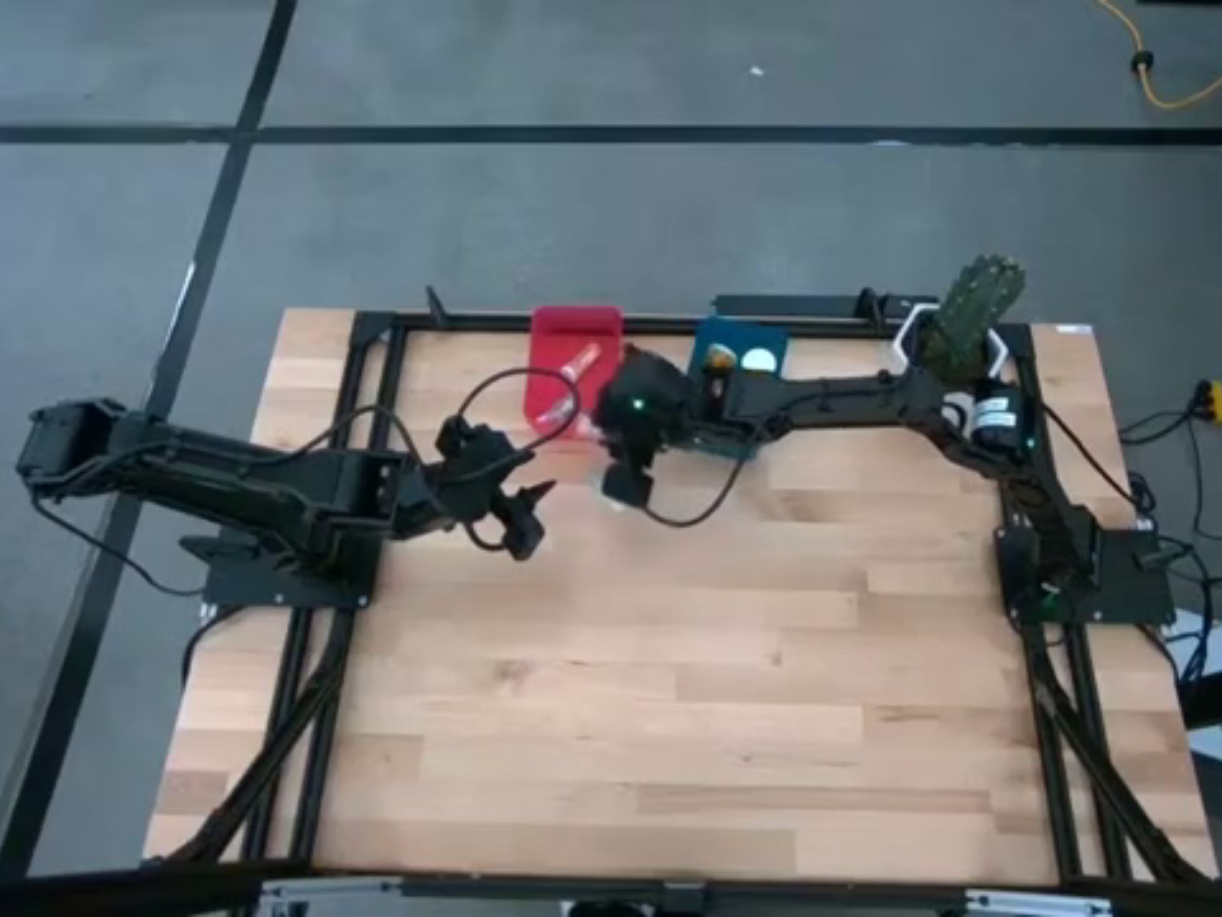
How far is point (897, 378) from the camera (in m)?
0.757
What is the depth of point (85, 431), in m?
0.742
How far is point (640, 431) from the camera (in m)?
0.923
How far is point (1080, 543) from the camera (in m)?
0.896
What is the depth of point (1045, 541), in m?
0.904
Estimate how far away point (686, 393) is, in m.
0.847
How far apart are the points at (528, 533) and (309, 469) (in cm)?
22.6
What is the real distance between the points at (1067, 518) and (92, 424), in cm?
97.8
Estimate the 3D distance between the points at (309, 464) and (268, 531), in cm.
15.9
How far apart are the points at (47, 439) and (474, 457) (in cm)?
37.6
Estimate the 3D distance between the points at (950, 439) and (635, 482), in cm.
36.6
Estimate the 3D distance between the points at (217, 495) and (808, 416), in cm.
61.3
